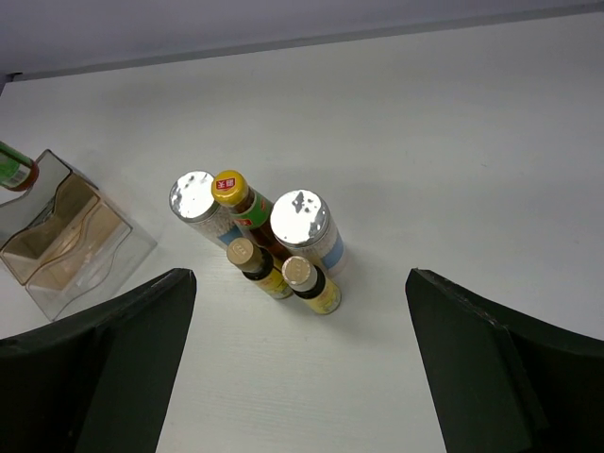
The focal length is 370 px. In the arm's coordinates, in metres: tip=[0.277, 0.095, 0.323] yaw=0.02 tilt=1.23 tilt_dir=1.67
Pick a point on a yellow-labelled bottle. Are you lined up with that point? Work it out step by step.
Yellow-labelled bottle: pixel (255, 261)
Spot straight below the gripper: (363, 338)
Error right in the picture ~ -0.089 m
Error up in the picture ~ 0.063 m
Picture right, in the arm's axes = (cos(yaw), sin(yaw)) = (cos(0.02), sin(0.02)) = (1.000, 0.020)
Picture up, in the arm's axes = (-sin(yaw), cos(yaw)) = (-0.020, 1.000)
Move = error right * picture right + error up * picture up = -0.089 * (1.000, 0.020) + 0.063 * (-0.020, 1.000) = (-0.090, 0.061) m
New position = tip + move = (0.277, 0.095) + (-0.090, 0.061) = (0.187, 0.156) m
Distance to move = sqrt((-0.090)**2 + 0.061**2) = 0.109 m
Lined up (within 0.02 m)? 0.109 >= 0.02, so no
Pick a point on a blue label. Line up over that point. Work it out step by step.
Blue label: pixel (330, 260)
Spot straight below the gripper: (363, 338)
Error right in the picture ~ -0.025 m
Error up in the picture ~ 0.079 m
Picture right, in the arm's axes = (cos(yaw), sin(yaw)) = (cos(0.02), sin(0.02)) = (1.000, 0.020)
Picture up, in the arm's axes = (-sin(yaw), cos(yaw)) = (-0.020, 1.000)
Move = error right * picture right + error up * picture up = -0.025 * (1.000, 0.020) + 0.079 * (-0.020, 1.000) = (-0.027, 0.079) m
New position = tip + move = (0.277, 0.095) + (-0.027, 0.079) = (0.250, 0.174) m
Distance to move = sqrt((-0.027)**2 + 0.079**2) = 0.083 m
Lined up before moving (within 0.02 m)? 0.083 >= 0.02, so no
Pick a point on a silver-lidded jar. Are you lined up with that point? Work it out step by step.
Silver-lidded jar: pixel (193, 205)
Spot straight below the gripper: (363, 338)
Error right in the picture ~ -0.155 m
Error up in the picture ~ 0.125 m
Picture right, in the arm's axes = (cos(yaw), sin(yaw)) = (cos(0.02), sin(0.02)) = (1.000, 0.020)
Picture up, in the arm's axes = (-sin(yaw), cos(yaw)) = (-0.020, 1.000)
Move = error right * picture right + error up * picture up = -0.155 * (1.000, 0.020) + 0.125 * (-0.020, 1.000) = (-0.158, 0.122) m
New position = tip + move = (0.277, 0.095) + (-0.158, 0.122) = (0.119, 0.217) m
Distance to move = sqrt((-0.158)**2 + 0.122**2) = 0.200 m
Lined up (within 0.02 m)? 0.200 >= 0.02, so no
